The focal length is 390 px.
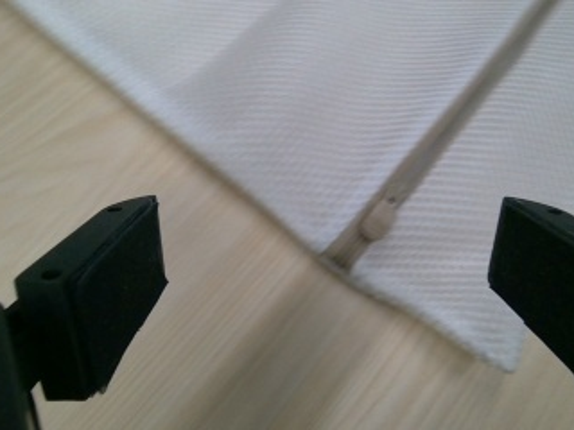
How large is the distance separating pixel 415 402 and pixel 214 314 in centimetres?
8.8

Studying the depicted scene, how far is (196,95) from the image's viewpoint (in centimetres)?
19.2

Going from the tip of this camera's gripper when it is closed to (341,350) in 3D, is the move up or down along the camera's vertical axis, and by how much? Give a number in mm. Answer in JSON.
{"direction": "down", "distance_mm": 53}

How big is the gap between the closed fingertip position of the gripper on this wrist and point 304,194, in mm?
69

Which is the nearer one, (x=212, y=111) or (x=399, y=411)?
(x=399, y=411)

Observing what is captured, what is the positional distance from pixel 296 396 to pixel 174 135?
12.6 cm

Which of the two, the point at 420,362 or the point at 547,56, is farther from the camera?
the point at 547,56

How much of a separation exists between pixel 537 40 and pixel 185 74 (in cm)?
19.9

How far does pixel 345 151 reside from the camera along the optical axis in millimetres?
188

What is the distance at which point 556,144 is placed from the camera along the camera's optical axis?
0.646 ft

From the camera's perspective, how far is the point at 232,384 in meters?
0.151

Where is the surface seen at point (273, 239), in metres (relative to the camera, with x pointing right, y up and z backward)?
(-0.006, -0.011, -0.172)

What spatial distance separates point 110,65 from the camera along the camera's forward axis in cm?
19.4

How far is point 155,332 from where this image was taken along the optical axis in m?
0.156

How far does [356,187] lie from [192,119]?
0.084m

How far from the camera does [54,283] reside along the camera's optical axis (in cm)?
6.4

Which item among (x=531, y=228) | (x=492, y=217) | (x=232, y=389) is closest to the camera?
(x=531, y=228)

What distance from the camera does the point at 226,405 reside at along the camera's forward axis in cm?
14.9

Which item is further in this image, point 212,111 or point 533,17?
point 533,17

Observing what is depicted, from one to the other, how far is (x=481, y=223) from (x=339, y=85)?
0.097m

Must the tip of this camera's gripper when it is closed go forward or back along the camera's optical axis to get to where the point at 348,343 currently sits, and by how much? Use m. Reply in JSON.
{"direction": "forward", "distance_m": 0.048}

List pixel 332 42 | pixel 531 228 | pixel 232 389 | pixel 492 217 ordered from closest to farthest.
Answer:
pixel 531 228 → pixel 232 389 → pixel 492 217 → pixel 332 42

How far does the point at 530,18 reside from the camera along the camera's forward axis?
0.224 metres

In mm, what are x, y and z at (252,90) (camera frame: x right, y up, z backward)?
(-17, 62, -195)

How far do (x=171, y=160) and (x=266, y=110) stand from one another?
0.170 feet

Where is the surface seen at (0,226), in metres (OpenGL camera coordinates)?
(-0.119, -0.005, -0.165)

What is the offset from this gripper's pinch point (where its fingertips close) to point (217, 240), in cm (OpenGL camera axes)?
(-4.3, -0.9, -5.9)
